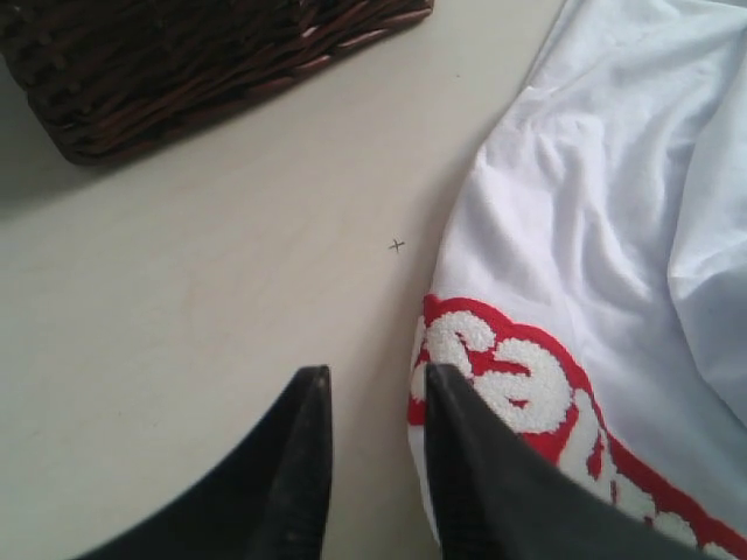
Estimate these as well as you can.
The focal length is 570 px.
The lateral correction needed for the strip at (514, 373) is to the right.
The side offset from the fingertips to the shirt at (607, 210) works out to 0.122 meters right.
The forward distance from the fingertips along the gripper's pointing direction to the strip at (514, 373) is 0.100 meters.
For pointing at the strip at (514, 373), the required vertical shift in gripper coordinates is down.
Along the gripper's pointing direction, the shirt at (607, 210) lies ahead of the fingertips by 0.191 meters.
